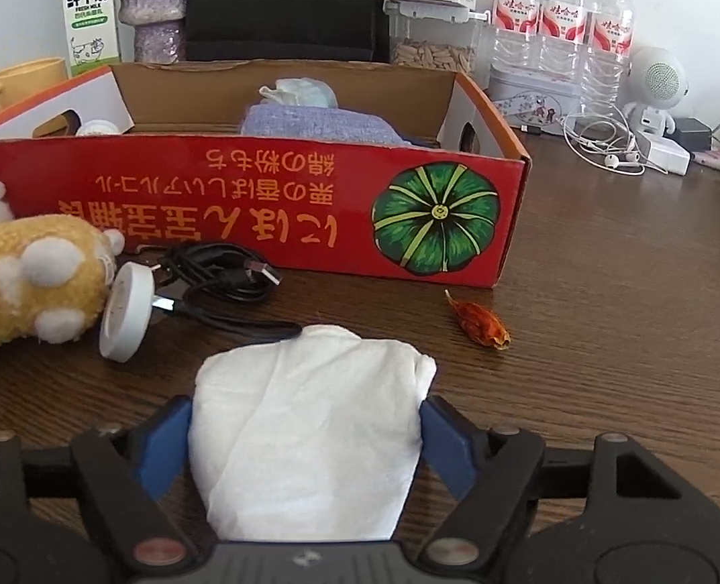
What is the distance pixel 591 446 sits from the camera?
6.76 inches

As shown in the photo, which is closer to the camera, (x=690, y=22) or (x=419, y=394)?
(x=419, y=394)

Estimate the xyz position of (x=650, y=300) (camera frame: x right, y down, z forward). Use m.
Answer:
(0.172, 0.005, 0.258)

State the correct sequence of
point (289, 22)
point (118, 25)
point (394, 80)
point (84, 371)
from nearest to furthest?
point (84, 371) → point (394, 80) → point (289, 22) → point (118, 25)

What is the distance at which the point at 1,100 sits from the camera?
0.390m

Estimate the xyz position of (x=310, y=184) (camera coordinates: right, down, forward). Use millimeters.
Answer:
(-22, -49, 221)

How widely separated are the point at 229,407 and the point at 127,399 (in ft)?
0.231

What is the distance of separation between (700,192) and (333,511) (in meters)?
0.518

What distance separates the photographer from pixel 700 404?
0.190 metres

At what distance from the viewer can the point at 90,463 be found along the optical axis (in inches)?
2.90

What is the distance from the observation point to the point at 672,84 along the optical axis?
0.494m

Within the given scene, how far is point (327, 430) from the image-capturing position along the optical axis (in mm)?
129

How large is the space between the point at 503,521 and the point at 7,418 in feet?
0.600

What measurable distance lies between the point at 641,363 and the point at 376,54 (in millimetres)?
472

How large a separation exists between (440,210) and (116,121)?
1.105 feet

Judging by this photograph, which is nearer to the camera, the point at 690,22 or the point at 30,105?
the point at 30,105

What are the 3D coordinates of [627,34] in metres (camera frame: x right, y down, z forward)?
(0.340, -0.314, 0.495)

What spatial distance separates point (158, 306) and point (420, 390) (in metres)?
0.112

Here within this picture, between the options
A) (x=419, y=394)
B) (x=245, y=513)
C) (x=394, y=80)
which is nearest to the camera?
(x=245, y=513)

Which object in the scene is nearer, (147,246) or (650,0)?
(147,246)

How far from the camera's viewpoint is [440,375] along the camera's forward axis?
19.9cm

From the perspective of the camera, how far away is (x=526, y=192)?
365 mm

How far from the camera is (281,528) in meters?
0.108
